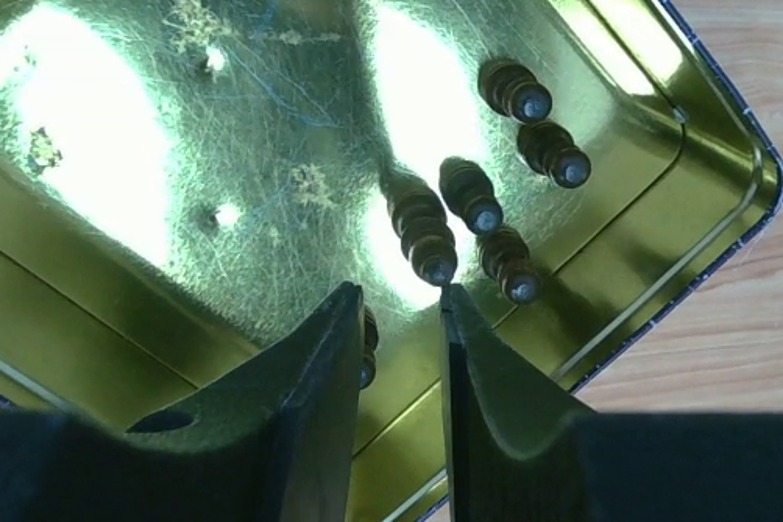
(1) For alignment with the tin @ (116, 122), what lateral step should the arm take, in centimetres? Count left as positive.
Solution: 8.0
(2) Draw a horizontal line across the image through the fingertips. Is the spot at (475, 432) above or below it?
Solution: below
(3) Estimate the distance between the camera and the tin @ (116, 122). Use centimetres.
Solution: 18.3
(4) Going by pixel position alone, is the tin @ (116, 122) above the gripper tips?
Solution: yes
